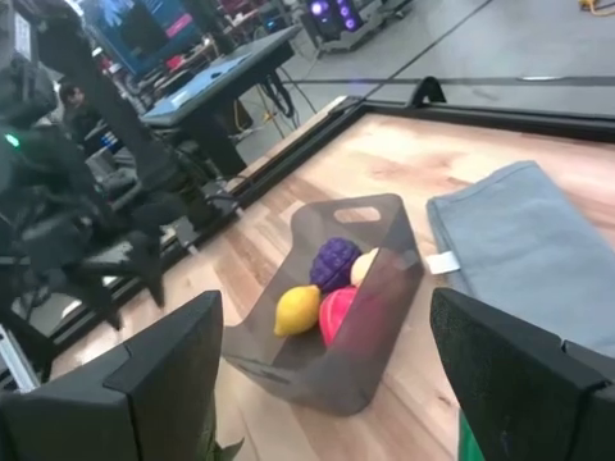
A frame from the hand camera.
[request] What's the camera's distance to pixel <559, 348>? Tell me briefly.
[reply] Roughly 72 millimeters.
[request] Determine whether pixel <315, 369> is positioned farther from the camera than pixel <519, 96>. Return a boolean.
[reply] false
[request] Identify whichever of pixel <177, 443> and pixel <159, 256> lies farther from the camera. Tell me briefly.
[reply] Pixel <159, 256> is the more distant one.
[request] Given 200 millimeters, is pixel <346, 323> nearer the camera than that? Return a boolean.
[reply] false
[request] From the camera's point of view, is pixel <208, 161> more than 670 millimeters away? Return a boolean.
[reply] true
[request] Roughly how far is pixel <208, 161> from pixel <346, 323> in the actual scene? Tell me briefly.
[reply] roughly 922 millimeters
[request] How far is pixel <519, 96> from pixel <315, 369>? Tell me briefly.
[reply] I get 2452 millimeters.
